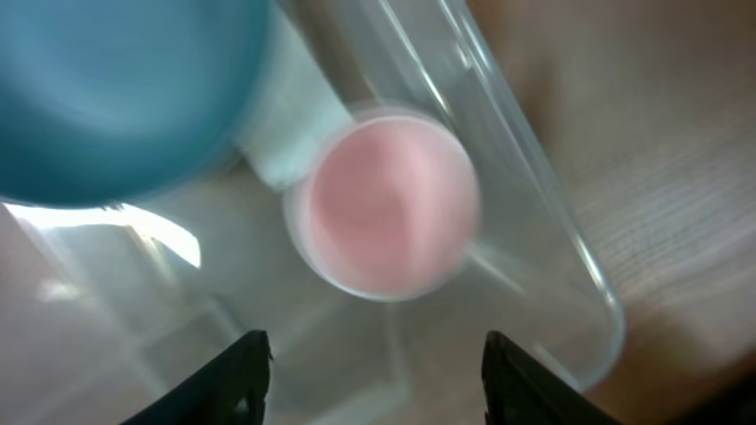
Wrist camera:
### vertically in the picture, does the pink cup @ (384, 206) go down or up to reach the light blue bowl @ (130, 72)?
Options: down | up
up

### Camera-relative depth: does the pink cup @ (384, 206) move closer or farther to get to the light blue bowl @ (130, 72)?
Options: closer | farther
farther

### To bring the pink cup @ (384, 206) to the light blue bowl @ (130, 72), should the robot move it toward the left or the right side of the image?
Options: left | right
left

